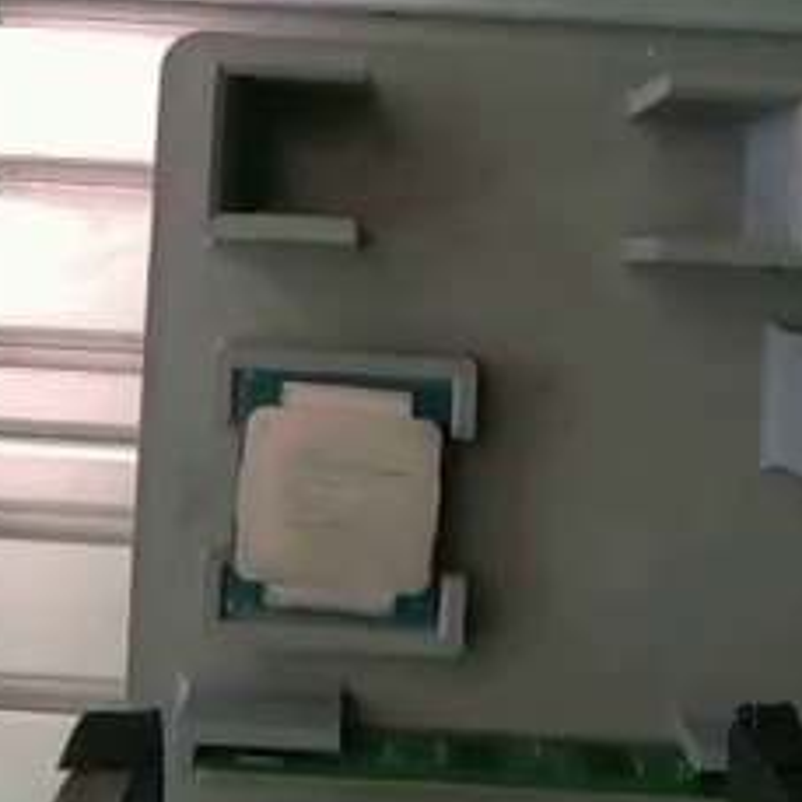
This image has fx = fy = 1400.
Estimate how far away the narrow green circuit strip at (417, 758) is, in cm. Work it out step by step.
Real span ≈ 10.6 cm
Edge pixels: (198, 749), (694, 771)
Apparent span = √((694 - 198)² + (771 - 749)²) = 496 px
Depth = focal length × real span / apparent span = 1400 × 10.6 / 496 = 29.9 cm
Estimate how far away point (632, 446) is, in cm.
31.6
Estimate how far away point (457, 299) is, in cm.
31.7
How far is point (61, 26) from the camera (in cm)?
32.9
